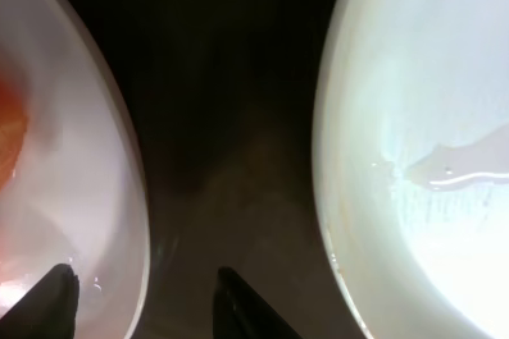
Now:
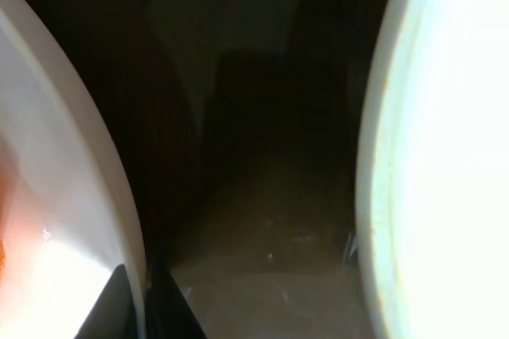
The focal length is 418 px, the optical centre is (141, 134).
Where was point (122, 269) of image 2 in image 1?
on the gripper
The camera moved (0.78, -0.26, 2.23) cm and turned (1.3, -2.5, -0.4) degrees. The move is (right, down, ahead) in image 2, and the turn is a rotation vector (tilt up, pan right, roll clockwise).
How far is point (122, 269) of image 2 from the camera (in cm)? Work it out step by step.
In image 1: it moves with the camera, so can't triangulate
Depth by eye: about 8.8 cm
